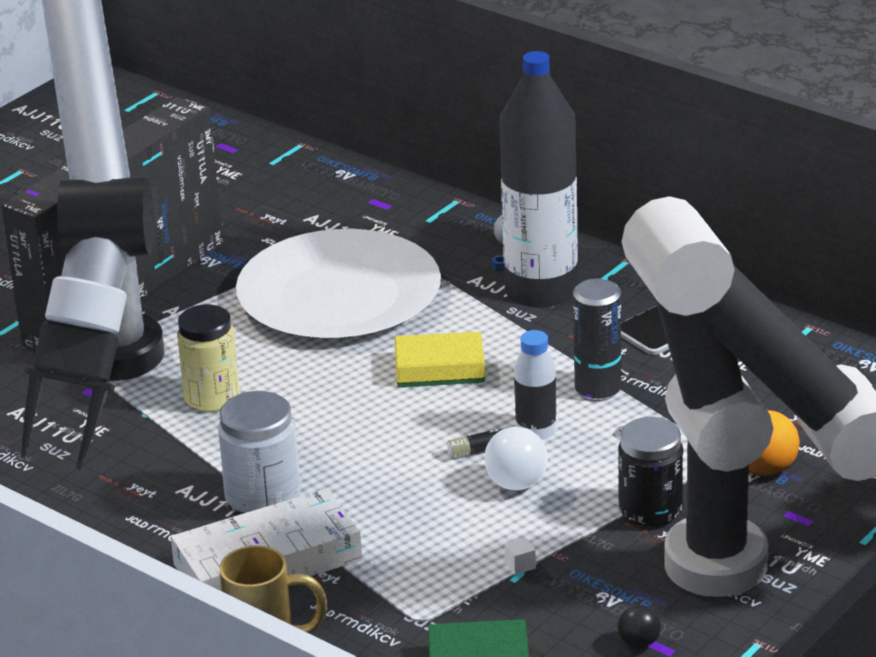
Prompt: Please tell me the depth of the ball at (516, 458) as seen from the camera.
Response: approximately 291 centimetres

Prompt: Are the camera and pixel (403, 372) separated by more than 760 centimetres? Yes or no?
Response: no

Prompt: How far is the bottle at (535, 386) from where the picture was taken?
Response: approximately 299 centimetres

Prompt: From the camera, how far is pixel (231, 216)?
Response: approximately 347 centimetres

